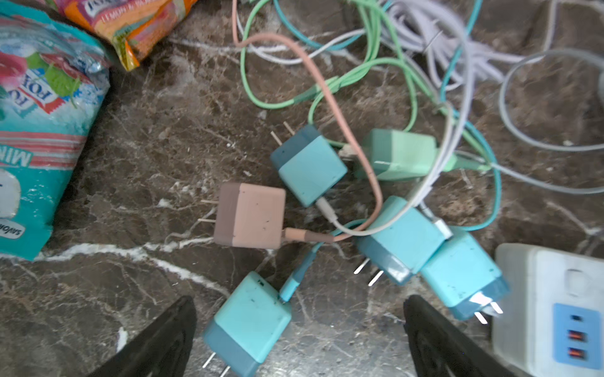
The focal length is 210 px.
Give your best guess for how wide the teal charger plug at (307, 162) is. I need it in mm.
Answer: 42 mm
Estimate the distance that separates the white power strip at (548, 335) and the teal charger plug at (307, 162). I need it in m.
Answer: 0.191 m
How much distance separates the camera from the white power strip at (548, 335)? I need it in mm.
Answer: 138 mm
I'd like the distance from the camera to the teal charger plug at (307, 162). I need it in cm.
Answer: 15.2 cm
